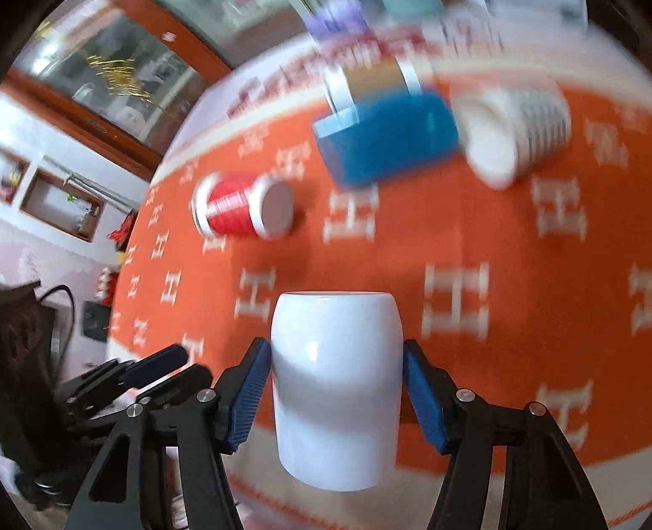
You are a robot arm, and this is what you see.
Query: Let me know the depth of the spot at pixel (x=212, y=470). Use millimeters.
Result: 43
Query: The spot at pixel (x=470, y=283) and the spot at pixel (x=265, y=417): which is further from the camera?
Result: spot at pixel (x=265, y=417)
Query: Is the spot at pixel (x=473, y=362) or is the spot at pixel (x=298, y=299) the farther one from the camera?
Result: spot at pixel (x=473, y=362)
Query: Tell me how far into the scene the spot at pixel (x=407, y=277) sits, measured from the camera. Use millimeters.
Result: 174
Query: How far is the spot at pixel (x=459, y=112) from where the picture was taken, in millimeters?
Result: 155
